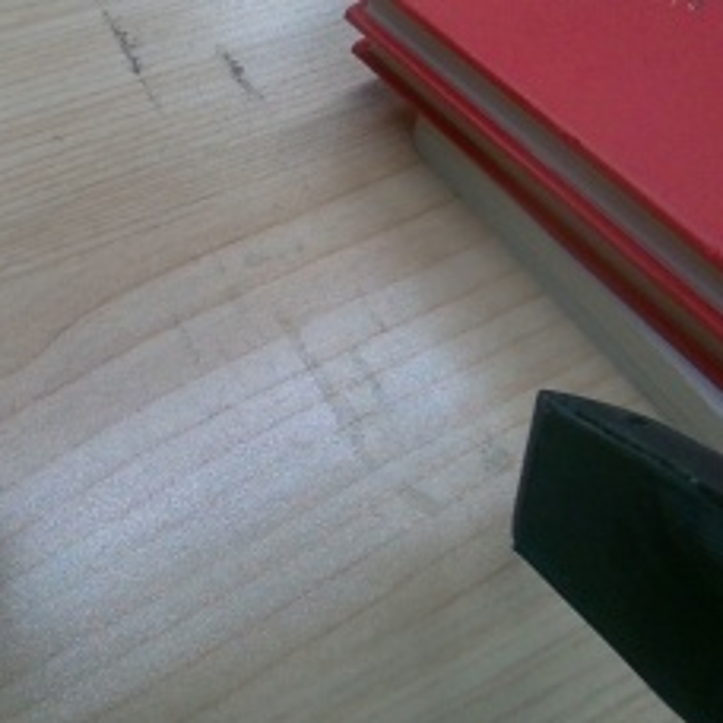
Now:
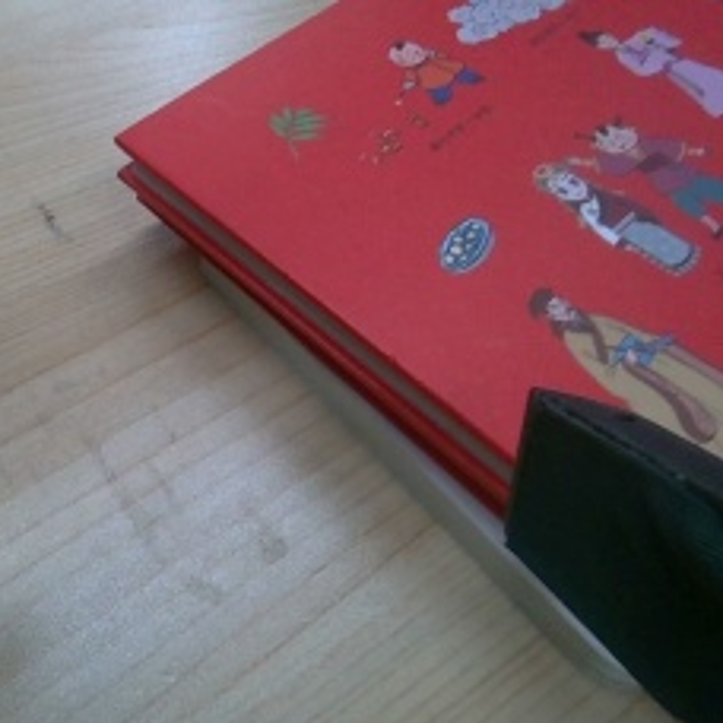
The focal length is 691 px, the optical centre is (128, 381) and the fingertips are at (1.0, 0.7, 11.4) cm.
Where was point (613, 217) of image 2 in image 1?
out of view
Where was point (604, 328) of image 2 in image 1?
out of view
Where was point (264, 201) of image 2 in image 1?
[544, 52]
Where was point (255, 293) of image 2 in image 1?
[504, 167]
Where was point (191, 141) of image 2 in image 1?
out of view
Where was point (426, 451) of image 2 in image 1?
[704, 367]
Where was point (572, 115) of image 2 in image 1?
out of view
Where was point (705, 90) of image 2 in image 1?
out of view
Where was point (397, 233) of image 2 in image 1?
[719, 97]
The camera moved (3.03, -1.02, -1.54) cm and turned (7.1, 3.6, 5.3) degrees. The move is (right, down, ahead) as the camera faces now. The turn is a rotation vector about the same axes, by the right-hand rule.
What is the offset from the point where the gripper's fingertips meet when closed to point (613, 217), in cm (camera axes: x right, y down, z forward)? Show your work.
In image 1: out of view, so can't triangulate
Depth: about 13.6 cm
Right of the camera: about 9.7 cm
Down from the camera: about -3.3 cm
From the fingertips = (right, down, depth) - fingertips = (9.7, -3.3, 13.6) - (1.0, 0.7, 11.4) = (8.7, -4.0, 2.2) cm
Between the fingers? no
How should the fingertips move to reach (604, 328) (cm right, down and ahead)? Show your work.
In image 1: out of view, so can't triangulate
Depth: about 12.4 cm
Right of the camera = (x - centre x) * depth / focal length = (604 - 128) * 12.4 / 691 = 8.5 cm
Down from the camera = (y - centre y) * depth / focal length = (328 - 381) * 12.4 / 691 = -1.0 cm
From the fingertips = (right, down, depth) - fingertips = (8.5, -1.0, 12.4) - (1.0, 0.7, 11.4) = (7.5, -1.7, 1.0) cm
Between the fingers? no
